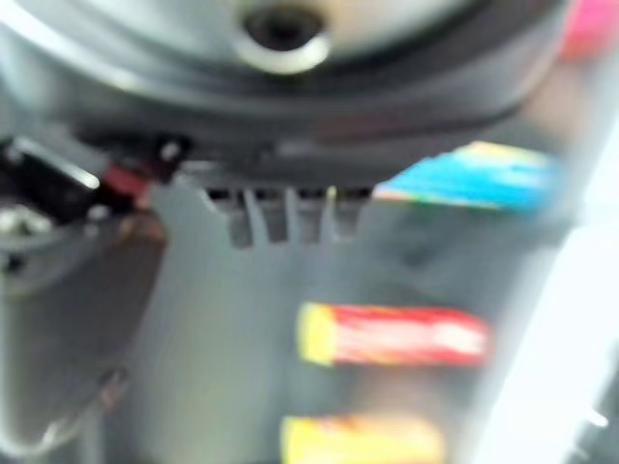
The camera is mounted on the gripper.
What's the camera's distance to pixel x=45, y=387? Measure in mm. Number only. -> 96
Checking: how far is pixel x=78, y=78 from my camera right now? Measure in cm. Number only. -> 4.3
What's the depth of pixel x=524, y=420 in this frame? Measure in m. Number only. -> 0.333
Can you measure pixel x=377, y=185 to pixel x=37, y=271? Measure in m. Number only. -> 0.086
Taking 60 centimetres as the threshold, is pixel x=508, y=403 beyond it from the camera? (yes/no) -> No
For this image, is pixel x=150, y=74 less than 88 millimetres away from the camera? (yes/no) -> Yes
